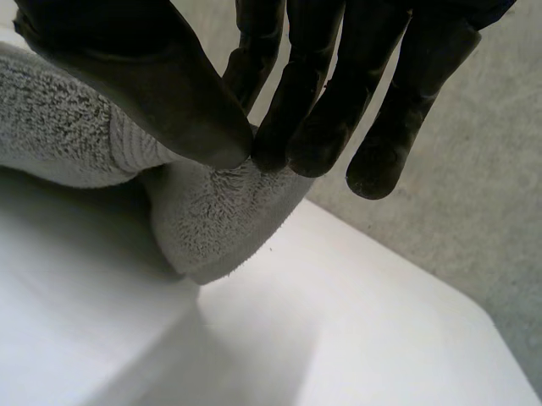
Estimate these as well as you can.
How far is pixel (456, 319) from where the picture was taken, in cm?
~50.8 centimeters.
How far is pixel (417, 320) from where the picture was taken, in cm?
~44.1 centimeters.
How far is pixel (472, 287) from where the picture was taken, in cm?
~62.6 centimeters.
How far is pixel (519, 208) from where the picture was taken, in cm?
~57.9 centimeters.
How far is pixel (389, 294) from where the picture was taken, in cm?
~46.8 centimeters.
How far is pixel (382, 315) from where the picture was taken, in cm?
~40.6 centimeters.
